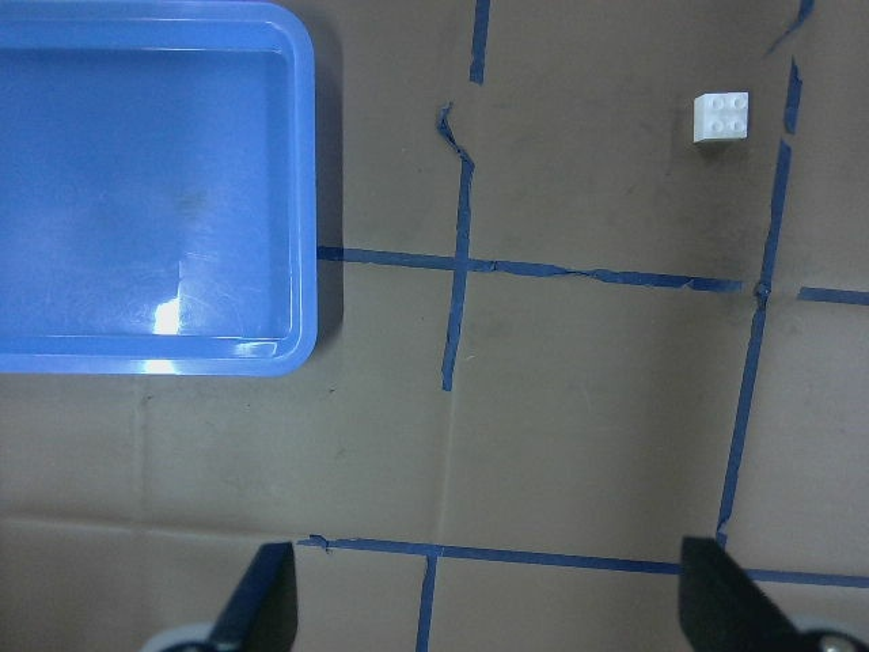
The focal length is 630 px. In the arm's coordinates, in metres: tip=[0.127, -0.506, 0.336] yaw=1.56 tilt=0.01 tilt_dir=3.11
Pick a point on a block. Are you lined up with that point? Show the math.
Block: at (720, 112)
Spot straight below the gripper: (453, 358)
Offset right in the image ≈ 0.192 m
Offset up in the image ≈ 0.178 m
Image right, in the arm's axes = (cos(yaw), sin(yaw)) = (cos(1.56), sin(1.56)) = (0.011, 1.000)
Image up, in the arm's axes = (-sin(yaw), cos(yaw)) = (-1.000, 0.011)
Move = offset right × image right + offset up × image up = 0.192 × (0.011, 1.000) + 0.178 × (-1.000, 0.011) = (-0.176, 0.194) m
Target = tip + move = (0.127, -0.506) + (-0.176, 0.194) = (-0.049, -0.312) m
Length of the move = √((-0.176)² + 0.194²) = 0.262 m
Lined up (within 0.02 m)? 0.262 ≥ 0.02, so no
